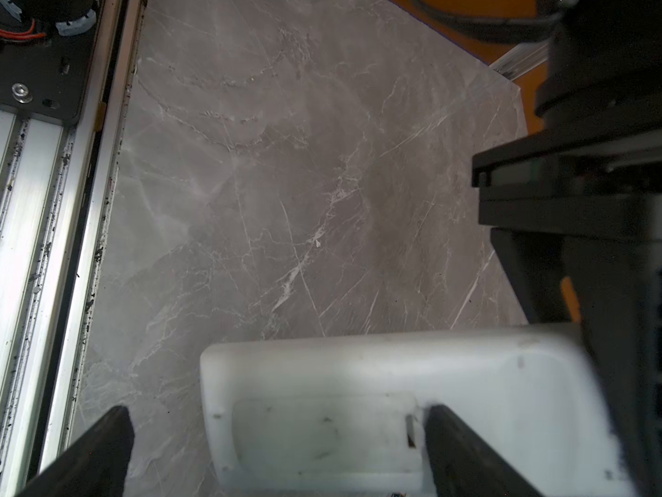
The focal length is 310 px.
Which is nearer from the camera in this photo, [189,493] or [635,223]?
[635,223]

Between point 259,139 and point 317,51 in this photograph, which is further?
point 317,51

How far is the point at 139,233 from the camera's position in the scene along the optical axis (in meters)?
0.235

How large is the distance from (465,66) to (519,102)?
6.98 inches

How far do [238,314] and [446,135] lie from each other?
1.408 ft

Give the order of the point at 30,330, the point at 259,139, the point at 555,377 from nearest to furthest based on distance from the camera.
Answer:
1. the point at 555,377
2. the point at 30,330
3. the point at 259,139

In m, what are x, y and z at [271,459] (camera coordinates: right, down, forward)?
(-0.020, 0.065, 0.103)

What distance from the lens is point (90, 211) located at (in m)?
0.220

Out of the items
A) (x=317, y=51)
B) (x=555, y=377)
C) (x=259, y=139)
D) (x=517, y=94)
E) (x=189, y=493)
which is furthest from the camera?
(x=517, y=94)

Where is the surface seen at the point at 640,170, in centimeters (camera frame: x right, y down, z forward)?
(7.9, -1.9, 9.5)

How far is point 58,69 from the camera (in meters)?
0.216

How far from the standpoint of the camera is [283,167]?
0.331 m

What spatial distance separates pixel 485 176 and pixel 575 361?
6.7 cm

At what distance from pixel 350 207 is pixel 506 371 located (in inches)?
11.30

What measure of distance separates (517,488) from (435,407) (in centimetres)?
2.8

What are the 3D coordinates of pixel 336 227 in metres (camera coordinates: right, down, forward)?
(0.003, -0.022, 0.357)

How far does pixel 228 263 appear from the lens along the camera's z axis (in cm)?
27.5

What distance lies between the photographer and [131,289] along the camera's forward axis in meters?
0.225

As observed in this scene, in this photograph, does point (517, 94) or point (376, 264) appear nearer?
point (376, 264)

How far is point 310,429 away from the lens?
102 mm

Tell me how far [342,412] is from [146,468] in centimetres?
19.9

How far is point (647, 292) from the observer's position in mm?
80

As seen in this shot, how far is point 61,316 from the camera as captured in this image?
198 mm
